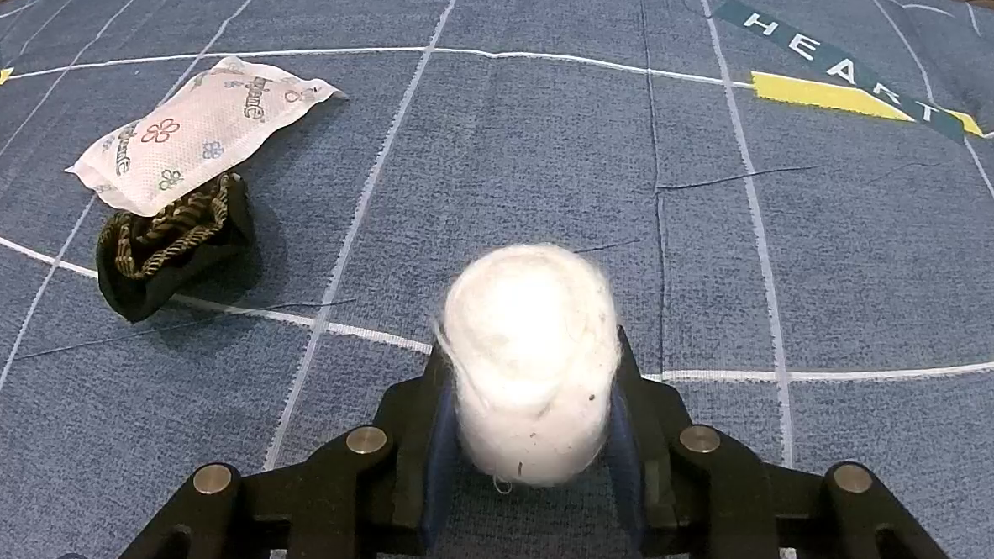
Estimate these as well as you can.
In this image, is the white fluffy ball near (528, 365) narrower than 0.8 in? No
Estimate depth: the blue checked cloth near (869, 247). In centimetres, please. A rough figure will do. 14 cm
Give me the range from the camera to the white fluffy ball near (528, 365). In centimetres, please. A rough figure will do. 9 cm
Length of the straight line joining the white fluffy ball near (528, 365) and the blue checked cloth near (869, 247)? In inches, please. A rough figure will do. 5 in
